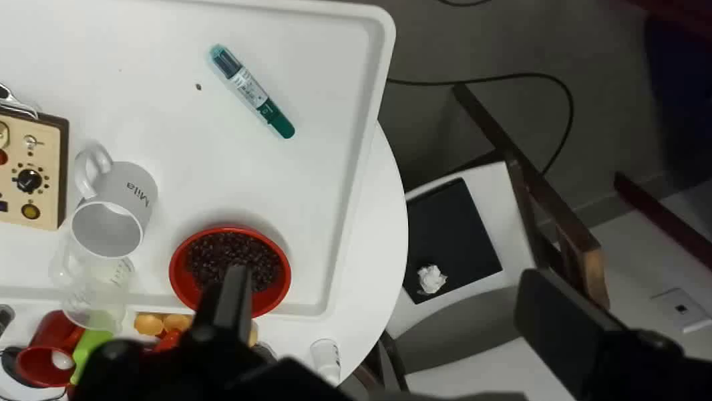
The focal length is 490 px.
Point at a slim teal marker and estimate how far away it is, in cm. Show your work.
Pixel: (236, 73)
Opposite edges: (213, 47), (292, 136)
Size in pixels = sqrt((292 - 213)**2 + (136 - 47)**2) = 119 px
Actual size ~ 13.2 cm
Depth = focal length * actual size / size in pixels = 490 * 13.2 / 119 = 54.4 cm
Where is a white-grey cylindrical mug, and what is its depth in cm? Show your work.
Pixel: (99, 211)
Opposite edges: (90, 251), (121, 162)
Size in pixels = sqrt((121 - 90)**2 + (251 - 162)**2) = 94 px
Actual size ~ 11.7 cm
Depth = focal length * actual size / size in pixels = 490 * 11.7 / 94 = 61.0 cm
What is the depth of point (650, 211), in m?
1.35
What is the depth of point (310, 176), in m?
0.63
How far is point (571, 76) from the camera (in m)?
1.34
